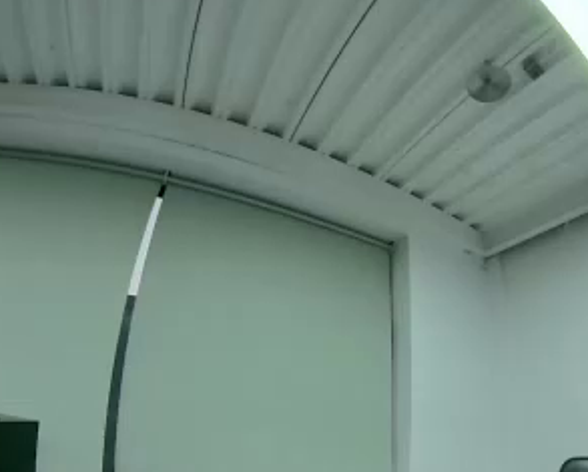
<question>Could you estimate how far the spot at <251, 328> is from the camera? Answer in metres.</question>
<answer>about 1.674 m</answer>
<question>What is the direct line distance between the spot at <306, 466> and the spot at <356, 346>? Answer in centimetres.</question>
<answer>about 82.2 cm</answer>
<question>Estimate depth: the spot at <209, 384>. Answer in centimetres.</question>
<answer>about 146.0 cm</answer>
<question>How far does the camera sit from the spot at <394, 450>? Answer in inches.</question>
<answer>about 59.1 in</answer>
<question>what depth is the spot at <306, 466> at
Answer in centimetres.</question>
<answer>about 135.5 cm</answer>
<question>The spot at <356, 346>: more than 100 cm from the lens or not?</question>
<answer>yes</answer>
